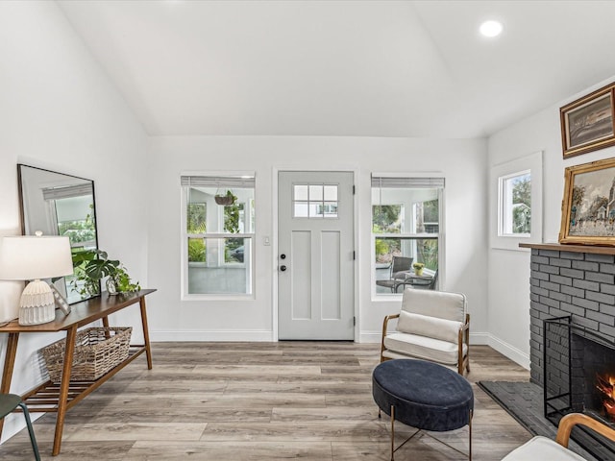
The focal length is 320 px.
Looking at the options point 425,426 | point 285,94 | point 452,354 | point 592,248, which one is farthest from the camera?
point 285,94

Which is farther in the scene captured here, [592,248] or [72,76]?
[72,76]

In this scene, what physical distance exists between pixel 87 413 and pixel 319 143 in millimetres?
3212

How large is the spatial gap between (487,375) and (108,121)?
4.21 meters

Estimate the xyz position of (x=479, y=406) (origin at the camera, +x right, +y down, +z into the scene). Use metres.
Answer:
(1.26, 1.30, 2.34)

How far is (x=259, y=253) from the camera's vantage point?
3.71 metres

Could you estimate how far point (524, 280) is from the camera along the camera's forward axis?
10.2 ft

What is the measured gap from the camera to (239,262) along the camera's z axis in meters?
3.78

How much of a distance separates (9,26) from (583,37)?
376 cm

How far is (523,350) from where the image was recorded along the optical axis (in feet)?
10.1

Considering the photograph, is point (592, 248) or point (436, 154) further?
point (436, 154)

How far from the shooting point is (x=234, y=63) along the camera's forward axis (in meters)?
2.87

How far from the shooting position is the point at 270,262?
3701 mm

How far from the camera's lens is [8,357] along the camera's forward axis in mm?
1910

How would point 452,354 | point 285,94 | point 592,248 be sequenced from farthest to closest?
1. point 285,94
2. point 452,354
3. point 592,248

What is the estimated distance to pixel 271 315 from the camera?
12.1 ft

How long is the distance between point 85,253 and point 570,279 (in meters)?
3.66

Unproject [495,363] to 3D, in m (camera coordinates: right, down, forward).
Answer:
(1.84, 1.30, 3.11)

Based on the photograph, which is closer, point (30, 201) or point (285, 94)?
point (30, 201)

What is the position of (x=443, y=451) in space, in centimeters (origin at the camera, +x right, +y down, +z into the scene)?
(80, 130, 187)

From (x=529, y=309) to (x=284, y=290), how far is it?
239 centimetres

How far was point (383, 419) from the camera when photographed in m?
2.19

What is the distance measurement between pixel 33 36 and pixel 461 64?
3242 millimetres
